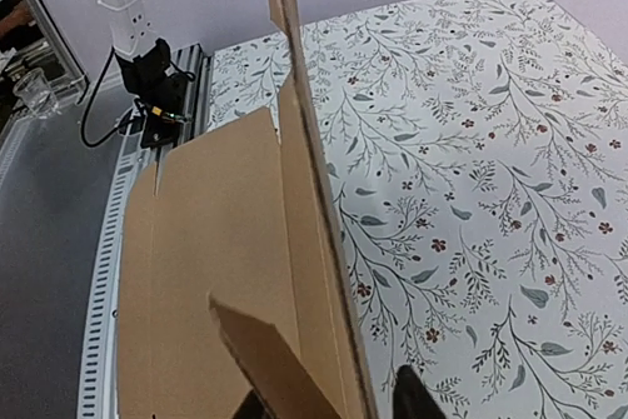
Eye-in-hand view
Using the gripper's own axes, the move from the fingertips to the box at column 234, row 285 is 0.108 metres to the left, 0.225 metres down and 0.295 metres forward.
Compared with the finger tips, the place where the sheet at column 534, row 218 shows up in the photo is higher.
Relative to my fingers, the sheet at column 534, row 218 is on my right.
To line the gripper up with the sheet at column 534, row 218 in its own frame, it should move 0.233 metres to the right and 0.156 metres down.
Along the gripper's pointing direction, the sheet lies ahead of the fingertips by 0.320 metres.
